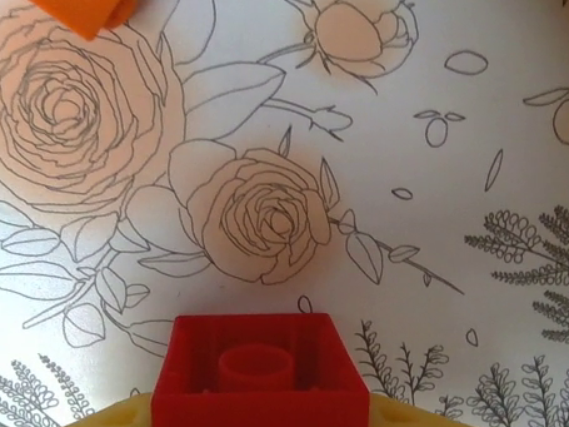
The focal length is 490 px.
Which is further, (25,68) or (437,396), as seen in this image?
(437,396)

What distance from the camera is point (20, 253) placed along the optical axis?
0.298 feet

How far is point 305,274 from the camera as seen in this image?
9.9 centimetres

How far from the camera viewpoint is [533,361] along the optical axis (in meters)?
0.11

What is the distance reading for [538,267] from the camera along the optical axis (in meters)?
0.11

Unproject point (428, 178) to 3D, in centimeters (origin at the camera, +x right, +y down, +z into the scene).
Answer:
(2.8, -0.7, 9.9)

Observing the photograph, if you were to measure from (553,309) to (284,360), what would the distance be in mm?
64

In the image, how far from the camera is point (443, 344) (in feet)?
0.35

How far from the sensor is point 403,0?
0.305ft

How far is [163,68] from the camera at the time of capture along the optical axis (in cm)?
8.9

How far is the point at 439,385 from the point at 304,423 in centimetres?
5.2

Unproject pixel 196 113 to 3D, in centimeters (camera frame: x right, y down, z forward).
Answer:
(-1.6, -1.9, 9.1)

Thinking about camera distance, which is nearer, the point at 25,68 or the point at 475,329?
the point at 25,68

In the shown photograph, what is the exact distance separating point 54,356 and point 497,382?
9.5cm

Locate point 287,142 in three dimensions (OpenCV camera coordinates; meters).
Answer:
(0.000, -0.014, 0.094)

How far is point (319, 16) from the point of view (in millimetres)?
91

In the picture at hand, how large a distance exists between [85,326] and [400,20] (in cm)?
8.5

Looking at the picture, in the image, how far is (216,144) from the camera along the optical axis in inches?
3.65

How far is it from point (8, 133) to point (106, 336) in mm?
43

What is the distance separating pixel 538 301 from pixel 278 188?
0.203 feet
